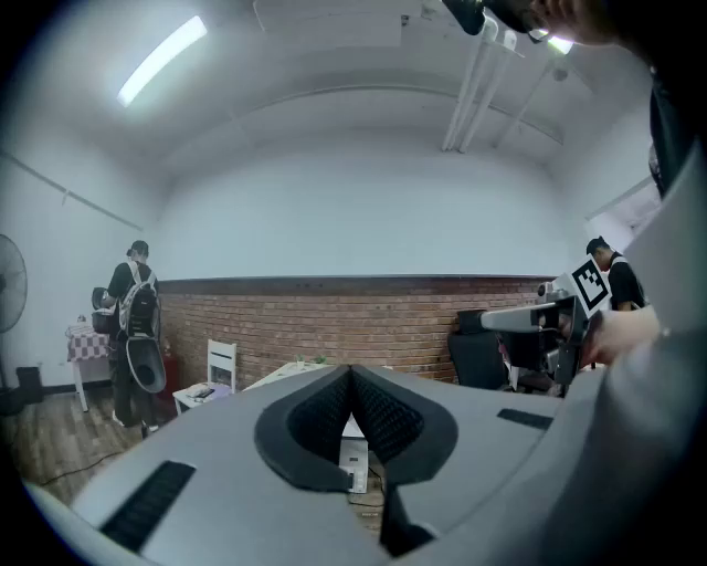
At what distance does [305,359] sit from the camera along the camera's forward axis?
1215 millimetres

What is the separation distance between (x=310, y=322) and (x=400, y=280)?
0.773 meters

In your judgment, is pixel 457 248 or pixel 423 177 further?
pixel 423 177

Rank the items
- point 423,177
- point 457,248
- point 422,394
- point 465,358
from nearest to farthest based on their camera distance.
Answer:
point 422,394 → point 465,358 → point 457,248 → point 423,177

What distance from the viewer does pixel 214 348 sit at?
1.221m

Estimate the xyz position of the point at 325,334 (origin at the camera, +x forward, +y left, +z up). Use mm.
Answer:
(1239, 188, -387)

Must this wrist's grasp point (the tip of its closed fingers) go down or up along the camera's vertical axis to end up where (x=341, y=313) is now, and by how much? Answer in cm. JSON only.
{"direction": "down", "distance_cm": 17.1}

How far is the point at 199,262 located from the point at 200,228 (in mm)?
412

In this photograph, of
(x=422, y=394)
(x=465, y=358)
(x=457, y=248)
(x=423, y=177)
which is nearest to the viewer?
(x=422, y=394)

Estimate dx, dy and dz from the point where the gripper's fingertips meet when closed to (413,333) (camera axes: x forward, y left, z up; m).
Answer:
(1.077, -0.476, -0.320)

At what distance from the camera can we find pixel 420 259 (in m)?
1.139

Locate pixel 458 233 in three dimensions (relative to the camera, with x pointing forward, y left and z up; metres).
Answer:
(1.146, -0.860, 0.398)

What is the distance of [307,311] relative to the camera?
128.2 centimetres

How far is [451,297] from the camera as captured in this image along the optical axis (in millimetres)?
1208

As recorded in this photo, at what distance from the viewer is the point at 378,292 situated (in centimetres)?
126.4

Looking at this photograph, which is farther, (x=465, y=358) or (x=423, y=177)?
(x=423, y=177)

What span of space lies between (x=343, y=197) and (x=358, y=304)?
34.69 inches

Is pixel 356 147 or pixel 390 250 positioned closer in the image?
pixel 390 250

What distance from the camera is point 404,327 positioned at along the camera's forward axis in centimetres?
120.0

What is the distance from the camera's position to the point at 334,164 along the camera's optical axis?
1.351 metres

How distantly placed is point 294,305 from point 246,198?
3.825ft

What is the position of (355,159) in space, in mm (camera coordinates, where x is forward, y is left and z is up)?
(1341, -50, 1164)

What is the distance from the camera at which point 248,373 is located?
1224 millimetres

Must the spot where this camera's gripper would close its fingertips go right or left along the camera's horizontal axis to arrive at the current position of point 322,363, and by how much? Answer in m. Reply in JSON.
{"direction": "left", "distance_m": 0.203}

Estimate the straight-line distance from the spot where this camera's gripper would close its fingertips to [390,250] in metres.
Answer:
1.135

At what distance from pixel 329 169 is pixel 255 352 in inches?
68.78

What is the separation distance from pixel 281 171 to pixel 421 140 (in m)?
1.476
